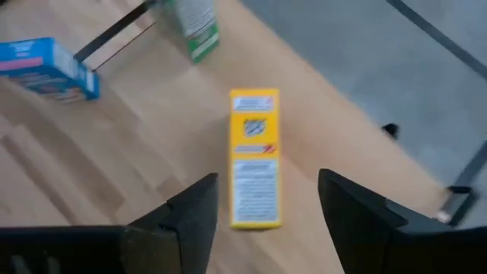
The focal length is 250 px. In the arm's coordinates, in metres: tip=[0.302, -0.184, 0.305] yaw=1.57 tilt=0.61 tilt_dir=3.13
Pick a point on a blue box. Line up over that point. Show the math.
Blue box: pixel (38, 64)
Going straight down, the gripper lands at: (260, 189)
Gap right in the image ≈ -0.287 m
Gap up in the image ≈ 0.163 m
Image right, in the arm's axes = (cos(yaw), sin(yaw)) = (cos(1.57), sin(1.57)) = (0.001, 1.000)
Image up, in the arm's axes = (-sin(yaw), cos(yaw)) = (-1.000, 0.001)
Move = gap right · image right + gap up · image up = -0.287 · (0.001, 1.000) + 0.163 · (-1.000, 0.001) = (-0.163, -0.287) m
New position = tip + move = (0.302, -0.184) + (-0.163, -0.287) = (0.139, -0.471) m
Length of the move = √((-0.163)² + (-0.287)²) = 0.330 m
Lined up already (within 0.02 m)? 0.330 ≥ 0.02, so no
